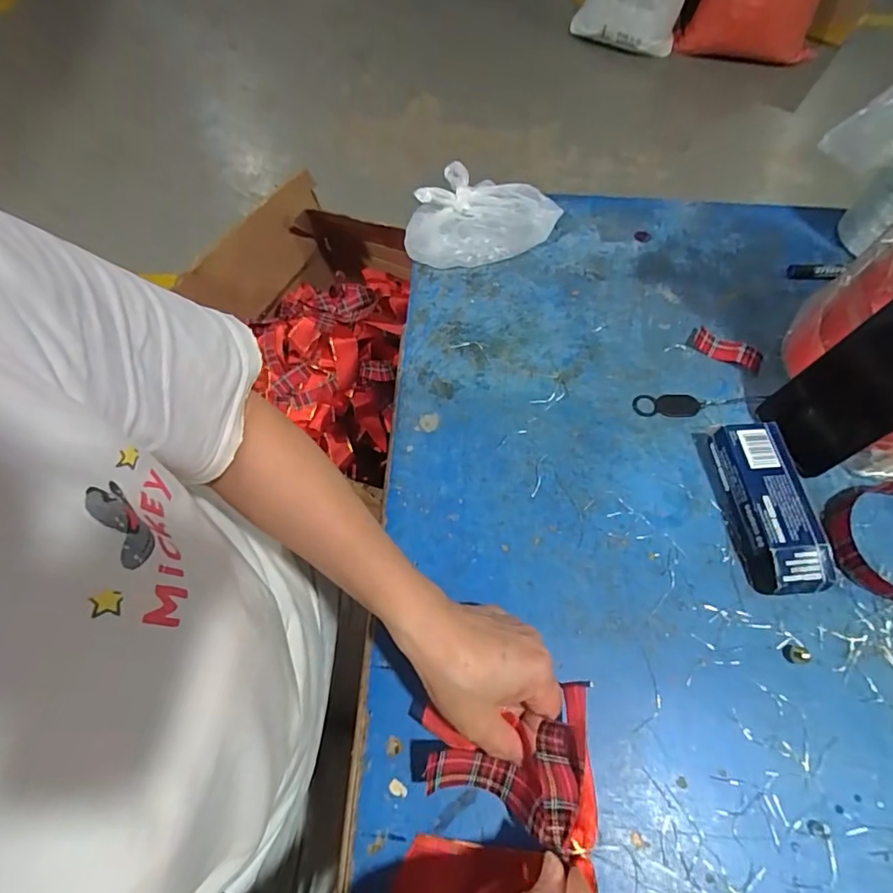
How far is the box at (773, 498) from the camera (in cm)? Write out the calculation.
Endpoints: (729, 424), (802, 594)
Actual size ≈ 15.4 cm
Apparent size = sqrt((802 - 729)^2 + (594 - 424)^2) = 185 px
Focal length ≈ 530 px
Depth = focal length * actual size / apparent size = 530 * 15.4 / 185 = 44.1 cm
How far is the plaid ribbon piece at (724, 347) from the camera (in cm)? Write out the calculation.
Endpoints: (689, 336), (760, 364)
Actual size ≈ 7.7 cm
Apparent size = sqrt((760 - 689)^2 + (364 - 336)^2) = 76 px
Depth = focal length * actual size / apparent size = 530 * 7.7 / 76 = 53.7 cm
